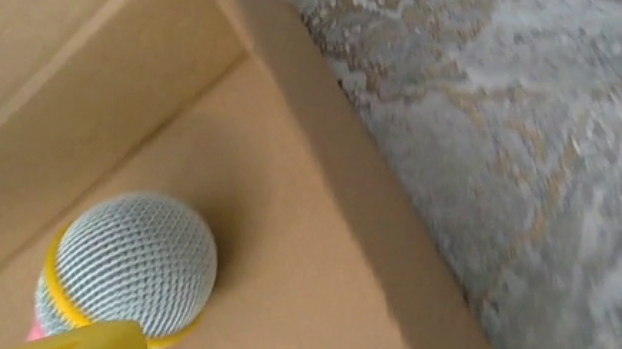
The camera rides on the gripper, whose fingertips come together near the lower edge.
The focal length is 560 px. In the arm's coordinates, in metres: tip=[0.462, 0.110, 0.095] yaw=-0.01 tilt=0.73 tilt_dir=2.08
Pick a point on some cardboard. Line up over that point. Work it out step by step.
Cardboard: pixel (107, 65)
Spot straight below the gripper: (502, 292)
Error right in the picture ≈ -0.117 m
Error up in the picture ≈ 0.074 m
Picture right, in the arm's axes = (cos(yaw), sin(yaw)) = (cos(-0.01), sin(-0.01)) = (1.000, -0.010)
Picture up, in the arm's axes = (-sin(yaw), cos(yaw)) = (0.010, 1.000)
Move = error right * picture right + error up * picture up = -0.117 * (1.000, -0.010) + 0.074 * (0.010, 1.000) = (-0.116, 0.075) m
New position = tip + move = (0.462, 0.110) + (-0.116, 0.075) = (0.346, 0.185) m
Distance to move = sqrt((-0.116)^2 + 0.075^2) = 0.138 m
Lined up to begin with (within 0.02 m)? 0.138 >= 0.02, so no
